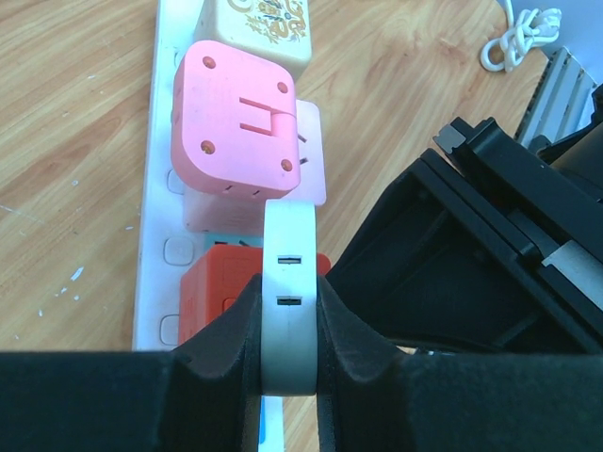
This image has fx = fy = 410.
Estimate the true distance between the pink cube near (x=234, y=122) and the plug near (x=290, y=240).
That's roughly 6.9 cm.
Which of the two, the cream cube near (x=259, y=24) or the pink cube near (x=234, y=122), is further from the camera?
I'd go with the cream cube.
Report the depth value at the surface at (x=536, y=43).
The depth is 50.9 cm.
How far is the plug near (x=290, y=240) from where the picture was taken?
Estimated at 12.6 cm.
